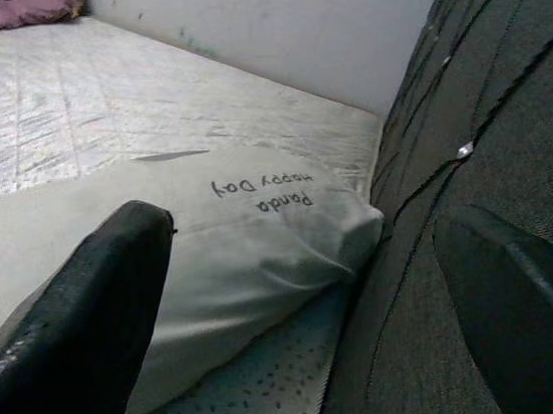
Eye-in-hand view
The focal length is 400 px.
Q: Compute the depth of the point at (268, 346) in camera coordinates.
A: 20.0 inches
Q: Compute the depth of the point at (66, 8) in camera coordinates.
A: 55.4 inches
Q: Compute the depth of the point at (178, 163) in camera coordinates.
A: 20.7 inches
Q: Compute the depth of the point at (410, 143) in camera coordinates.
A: 23.2 inches
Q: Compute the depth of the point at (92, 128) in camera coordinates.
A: 33.9 inches
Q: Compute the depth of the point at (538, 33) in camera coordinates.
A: 10.6 inches
